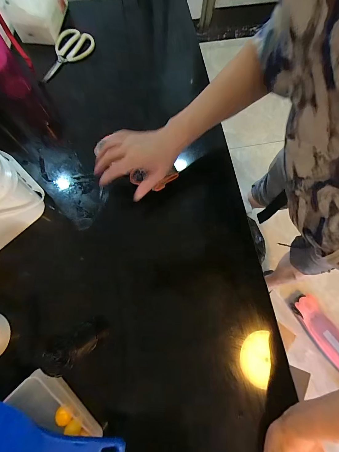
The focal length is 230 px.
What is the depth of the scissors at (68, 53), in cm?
56.7
